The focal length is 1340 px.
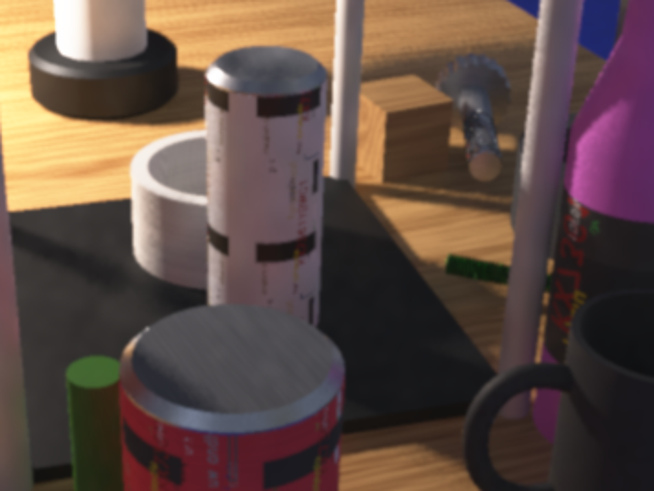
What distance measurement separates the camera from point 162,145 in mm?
715

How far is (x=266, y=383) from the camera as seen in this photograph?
1.392ft

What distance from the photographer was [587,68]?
0.995 m

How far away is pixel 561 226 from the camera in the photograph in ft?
1.816

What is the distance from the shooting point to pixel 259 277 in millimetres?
606

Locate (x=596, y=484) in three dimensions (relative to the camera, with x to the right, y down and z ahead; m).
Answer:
(0.097, 0.086, 0.491)

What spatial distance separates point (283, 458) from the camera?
0.418 meters

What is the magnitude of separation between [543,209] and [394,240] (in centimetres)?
18.5

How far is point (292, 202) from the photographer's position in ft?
1.943

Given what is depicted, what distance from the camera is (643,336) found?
524 mm

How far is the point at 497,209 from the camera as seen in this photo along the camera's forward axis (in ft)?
2.579

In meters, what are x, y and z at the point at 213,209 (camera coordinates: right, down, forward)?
(-0.051, -0.016, 0.604)

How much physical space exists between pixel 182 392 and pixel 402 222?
365 mm

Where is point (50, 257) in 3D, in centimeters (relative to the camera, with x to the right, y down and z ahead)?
(-14.6, 0.6, 70.1)
